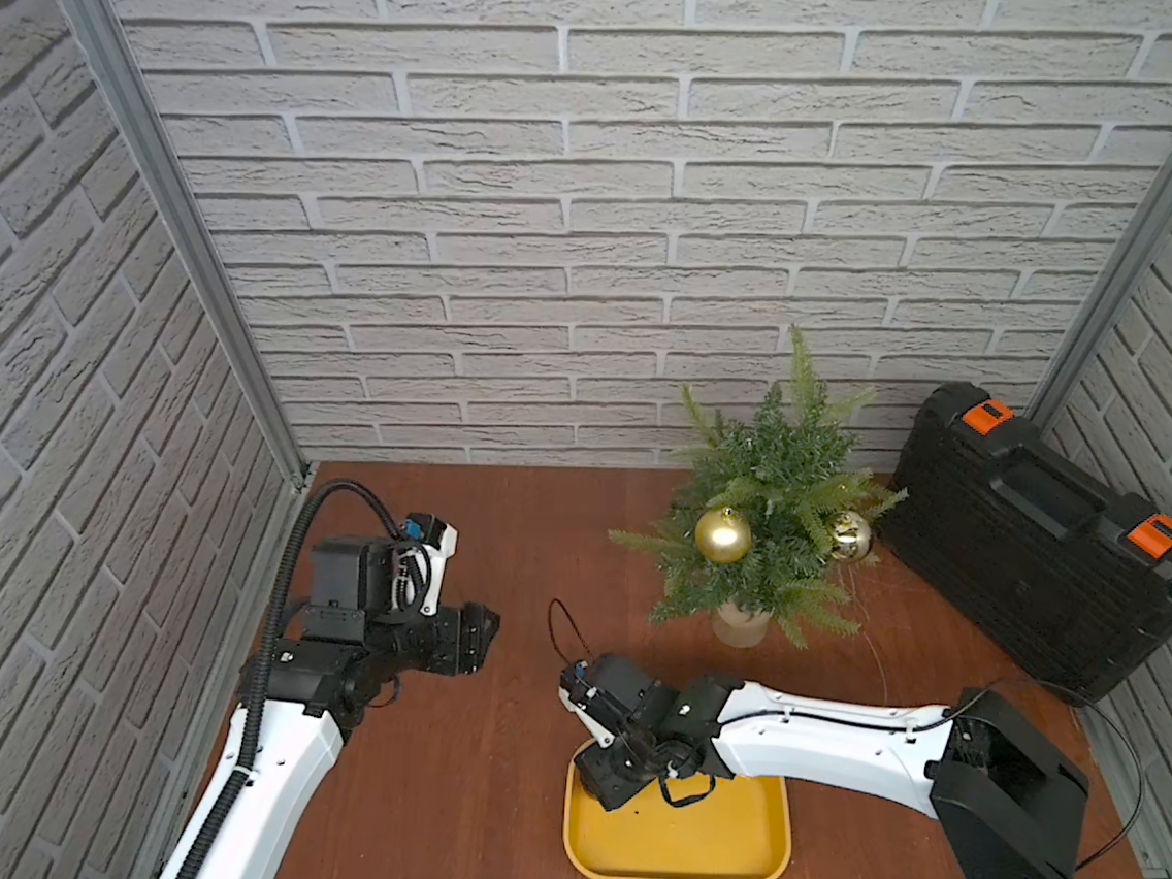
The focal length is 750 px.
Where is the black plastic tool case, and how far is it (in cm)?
(1073, 580), 86.3 cm
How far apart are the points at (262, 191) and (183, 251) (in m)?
0.13
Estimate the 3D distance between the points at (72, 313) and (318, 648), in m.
0.49
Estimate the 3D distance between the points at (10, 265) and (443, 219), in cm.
45.5
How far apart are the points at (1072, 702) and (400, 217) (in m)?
1.05
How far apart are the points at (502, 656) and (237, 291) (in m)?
0.62
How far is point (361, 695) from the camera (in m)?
0.56
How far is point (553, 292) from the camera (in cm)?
103.1
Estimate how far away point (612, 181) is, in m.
0.91
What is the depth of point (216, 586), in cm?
105.0
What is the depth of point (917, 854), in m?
0.85
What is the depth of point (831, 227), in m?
0.96
